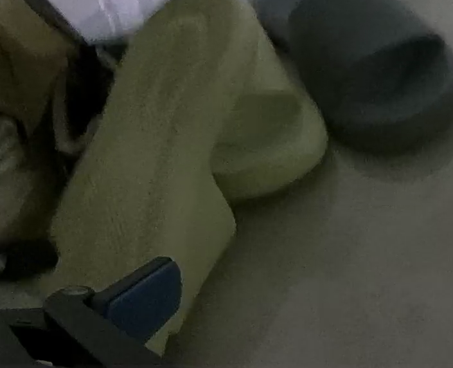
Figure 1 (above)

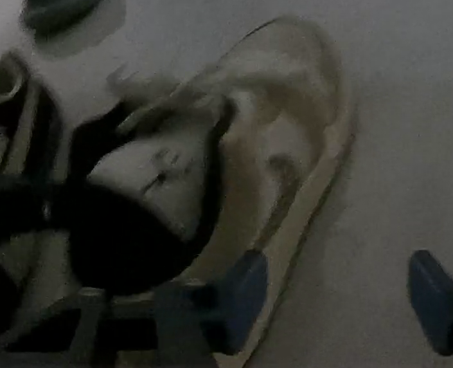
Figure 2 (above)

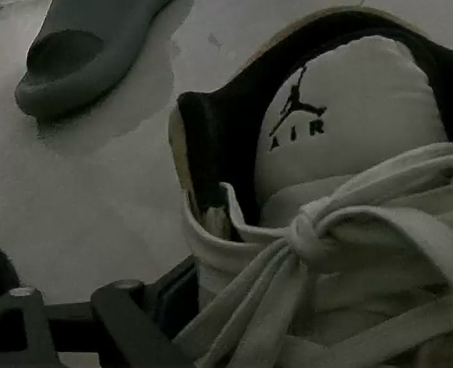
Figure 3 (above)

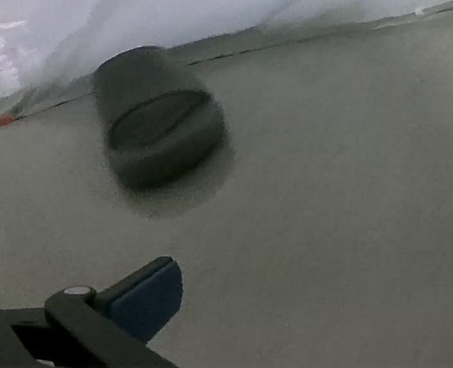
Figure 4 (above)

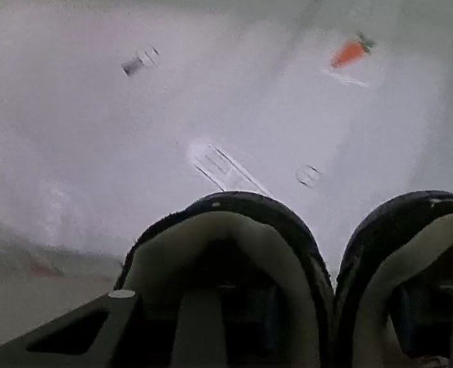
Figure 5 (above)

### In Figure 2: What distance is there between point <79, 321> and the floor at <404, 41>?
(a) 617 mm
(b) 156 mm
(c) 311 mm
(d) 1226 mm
c

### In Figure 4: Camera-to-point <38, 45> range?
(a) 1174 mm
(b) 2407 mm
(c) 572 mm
c

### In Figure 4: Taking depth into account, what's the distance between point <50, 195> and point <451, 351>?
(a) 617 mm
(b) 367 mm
b

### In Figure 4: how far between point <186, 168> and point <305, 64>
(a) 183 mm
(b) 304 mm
a

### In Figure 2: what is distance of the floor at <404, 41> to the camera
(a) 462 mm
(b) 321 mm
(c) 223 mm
b

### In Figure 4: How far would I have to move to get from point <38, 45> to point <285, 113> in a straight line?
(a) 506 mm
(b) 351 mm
b

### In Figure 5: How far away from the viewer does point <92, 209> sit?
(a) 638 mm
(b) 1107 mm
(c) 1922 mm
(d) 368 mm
a

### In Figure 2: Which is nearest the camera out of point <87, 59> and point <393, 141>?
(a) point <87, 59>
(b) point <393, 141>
b

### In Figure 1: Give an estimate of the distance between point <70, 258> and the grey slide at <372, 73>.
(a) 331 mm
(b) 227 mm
b

